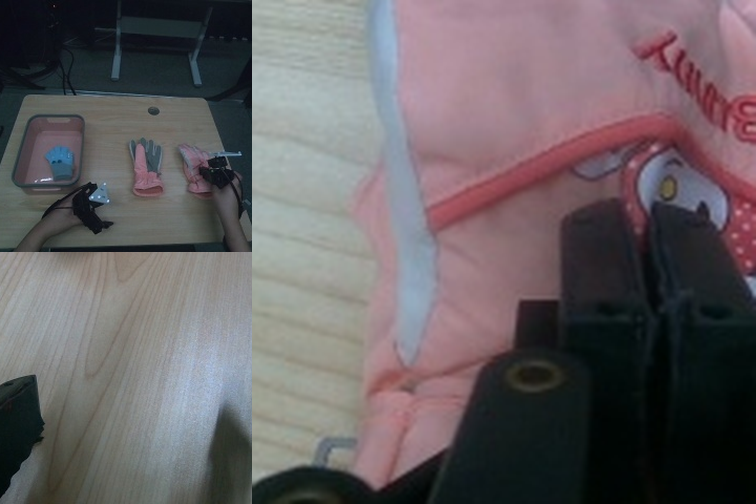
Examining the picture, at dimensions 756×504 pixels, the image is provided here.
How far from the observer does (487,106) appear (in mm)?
99

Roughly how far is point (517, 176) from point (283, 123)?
78 millimetres

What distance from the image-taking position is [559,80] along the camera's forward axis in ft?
0.322

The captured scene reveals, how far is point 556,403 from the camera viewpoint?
0.222ft

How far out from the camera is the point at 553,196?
0.332 feet

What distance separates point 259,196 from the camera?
0.153m

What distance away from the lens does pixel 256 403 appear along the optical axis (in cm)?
14.0

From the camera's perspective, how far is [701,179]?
0.101m

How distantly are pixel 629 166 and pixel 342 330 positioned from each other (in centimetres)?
7.0

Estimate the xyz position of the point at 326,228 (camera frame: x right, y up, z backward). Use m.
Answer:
(-0.036, 0.005, -0.149)

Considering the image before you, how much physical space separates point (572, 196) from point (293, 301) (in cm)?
7.0

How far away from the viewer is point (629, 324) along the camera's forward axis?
7.5 centimetres

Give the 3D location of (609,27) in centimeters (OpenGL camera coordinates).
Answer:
(1.5, 3.1, -9.8)

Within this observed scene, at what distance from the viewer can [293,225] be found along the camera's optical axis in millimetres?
150

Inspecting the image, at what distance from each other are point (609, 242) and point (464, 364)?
30 millimetres

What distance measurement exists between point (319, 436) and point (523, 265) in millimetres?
59

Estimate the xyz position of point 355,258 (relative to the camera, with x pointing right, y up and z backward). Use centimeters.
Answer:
(-2.9, -0.1, -14.6)
